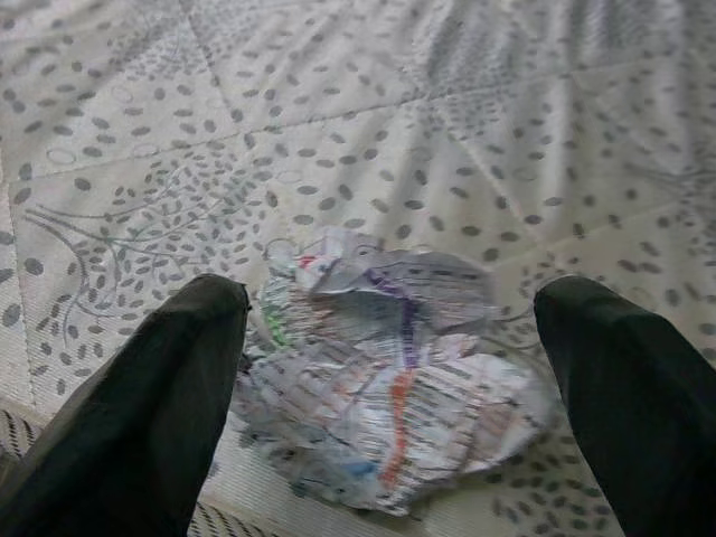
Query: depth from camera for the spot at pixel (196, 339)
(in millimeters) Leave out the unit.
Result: 71
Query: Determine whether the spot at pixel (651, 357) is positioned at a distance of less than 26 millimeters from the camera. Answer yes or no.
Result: no
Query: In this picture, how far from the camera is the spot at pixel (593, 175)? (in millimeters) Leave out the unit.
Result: 224
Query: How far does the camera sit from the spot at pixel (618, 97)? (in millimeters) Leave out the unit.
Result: 261
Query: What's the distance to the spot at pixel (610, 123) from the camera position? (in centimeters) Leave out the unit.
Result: 24.7
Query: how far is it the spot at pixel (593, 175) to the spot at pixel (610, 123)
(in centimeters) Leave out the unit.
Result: 4.6
